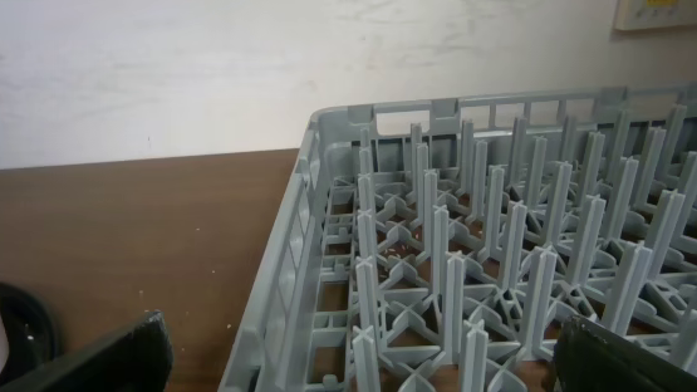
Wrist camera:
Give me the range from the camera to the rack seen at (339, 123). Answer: 47.4 centimeters.
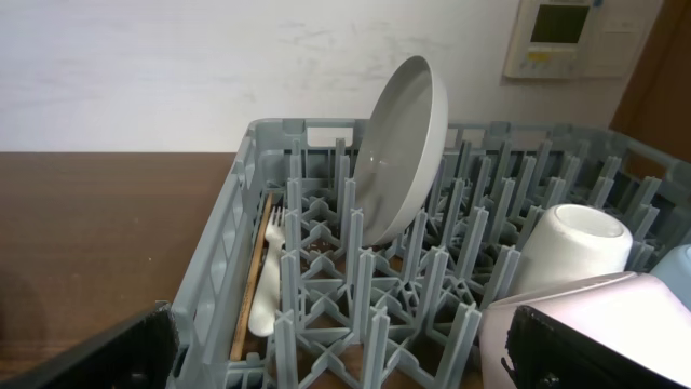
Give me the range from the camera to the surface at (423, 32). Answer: 54.7 centimeters.
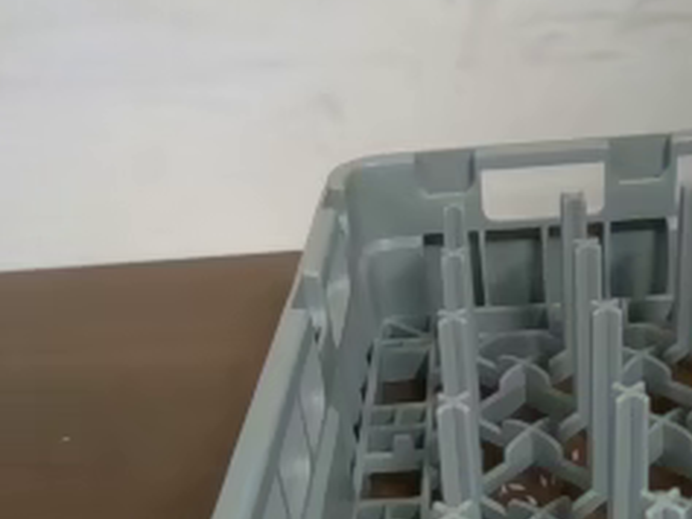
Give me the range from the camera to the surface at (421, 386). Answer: 44.7 centimeters.
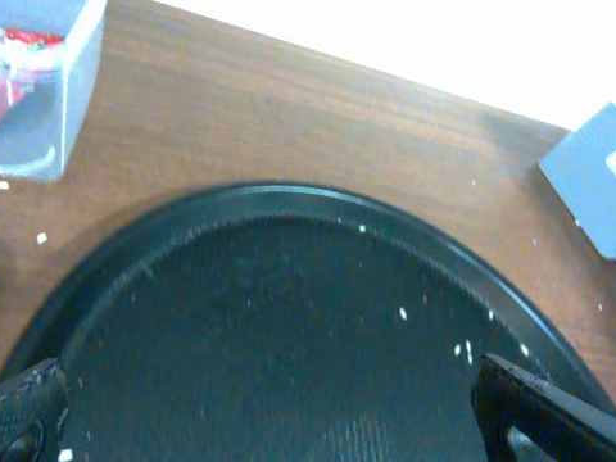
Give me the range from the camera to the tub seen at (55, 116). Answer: 22.2 centimeters.
